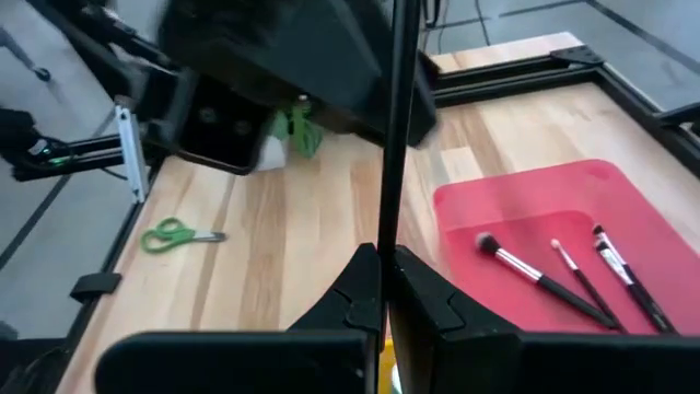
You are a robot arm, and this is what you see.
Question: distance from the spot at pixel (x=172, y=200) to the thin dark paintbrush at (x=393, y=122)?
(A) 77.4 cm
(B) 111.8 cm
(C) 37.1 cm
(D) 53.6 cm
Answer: (D) 53.6 cm

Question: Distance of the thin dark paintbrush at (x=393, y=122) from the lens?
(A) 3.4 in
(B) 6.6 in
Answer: (A) 3.4 in

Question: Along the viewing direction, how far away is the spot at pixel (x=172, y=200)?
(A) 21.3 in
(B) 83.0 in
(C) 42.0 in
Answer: (A) 21.3 in

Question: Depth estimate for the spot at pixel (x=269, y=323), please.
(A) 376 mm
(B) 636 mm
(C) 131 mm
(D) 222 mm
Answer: (A) 376 mm

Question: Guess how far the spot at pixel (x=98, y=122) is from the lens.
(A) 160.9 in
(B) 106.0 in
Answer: (B) 106.0 in

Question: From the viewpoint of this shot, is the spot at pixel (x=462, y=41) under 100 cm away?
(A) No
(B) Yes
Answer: (A) No

